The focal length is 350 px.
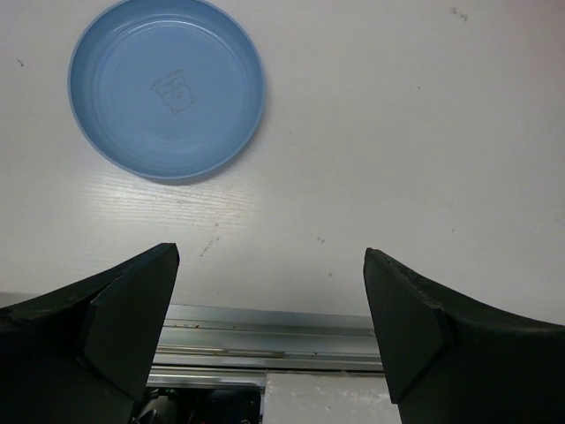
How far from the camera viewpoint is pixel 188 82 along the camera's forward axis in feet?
1.243

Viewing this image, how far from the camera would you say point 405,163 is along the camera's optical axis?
1.351 feet

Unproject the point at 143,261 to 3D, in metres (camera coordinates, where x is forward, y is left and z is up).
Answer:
(0.119, 0.048, -0.016)

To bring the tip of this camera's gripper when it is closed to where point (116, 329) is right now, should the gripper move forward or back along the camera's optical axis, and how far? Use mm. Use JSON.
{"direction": "back", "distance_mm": 52}

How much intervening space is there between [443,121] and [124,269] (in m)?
0.420

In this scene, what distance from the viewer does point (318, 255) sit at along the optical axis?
0.392m

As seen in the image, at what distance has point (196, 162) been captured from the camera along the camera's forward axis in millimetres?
374

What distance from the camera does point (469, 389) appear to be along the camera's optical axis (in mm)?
67

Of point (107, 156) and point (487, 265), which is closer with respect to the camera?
point (107, 156)

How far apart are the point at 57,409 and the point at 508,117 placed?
1.702 feet

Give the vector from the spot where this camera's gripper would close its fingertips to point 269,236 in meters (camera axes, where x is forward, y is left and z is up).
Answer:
(0.236, 0.008, -0.007)

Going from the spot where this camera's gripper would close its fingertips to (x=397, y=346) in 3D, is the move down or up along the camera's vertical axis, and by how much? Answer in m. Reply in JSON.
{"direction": "down", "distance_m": 0.023}

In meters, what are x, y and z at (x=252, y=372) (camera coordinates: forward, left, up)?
(0.381, 0.034, -0.173)

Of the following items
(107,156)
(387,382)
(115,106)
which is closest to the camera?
(387,382)

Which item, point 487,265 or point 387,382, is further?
point 487,265

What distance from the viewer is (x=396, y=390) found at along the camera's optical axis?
0.104 metres

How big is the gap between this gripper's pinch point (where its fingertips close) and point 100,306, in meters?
0.074

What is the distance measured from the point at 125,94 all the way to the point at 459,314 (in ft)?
1.280

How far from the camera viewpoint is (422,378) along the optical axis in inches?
3.40

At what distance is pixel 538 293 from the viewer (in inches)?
16.78

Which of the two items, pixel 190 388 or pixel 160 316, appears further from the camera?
pixel 190 388

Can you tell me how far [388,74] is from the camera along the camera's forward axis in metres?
0.415

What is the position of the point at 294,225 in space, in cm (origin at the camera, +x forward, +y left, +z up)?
(39.0, -1.3, -1.2)

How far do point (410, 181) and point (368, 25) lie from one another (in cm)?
19.5

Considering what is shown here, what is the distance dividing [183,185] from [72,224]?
4.71 inches

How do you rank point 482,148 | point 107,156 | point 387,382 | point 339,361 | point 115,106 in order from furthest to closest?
1. point 482,148
2. point 339,361
3. point 115,106
4. point 107,156
5. point 387,382

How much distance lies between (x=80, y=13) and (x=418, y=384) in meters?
0.462
